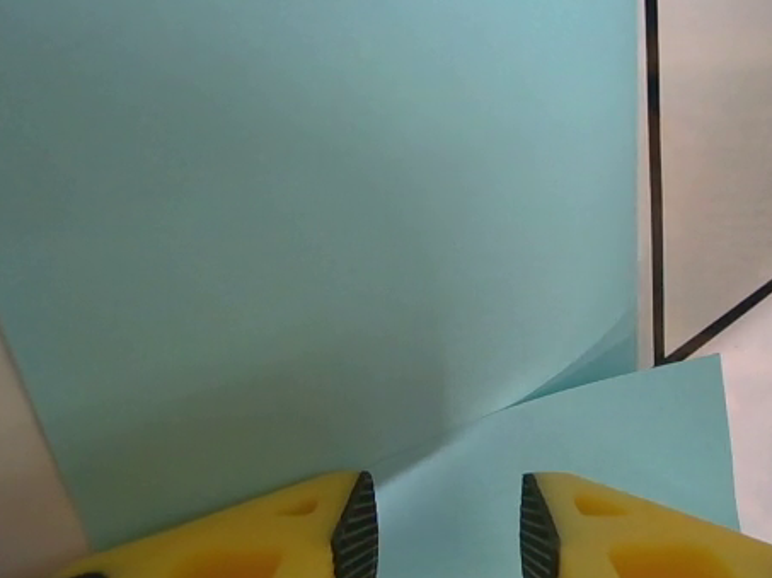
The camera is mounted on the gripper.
(1) What's the sideways correction so the jaws line up with the thin light turquoise paper sheet at (275, 115)?
Solution: left by 20 mm
(2) In gripper-forward terms, how far away is the thin light turquoise paper sheet at (275, 115) from the tips?
Solution: around 6 mm
(3) In the gripper frame, where vertically is the thin light turquoise paper sheet at (275, 115) compared with the gripper's line of pointing?
Solution: up by 53 mm
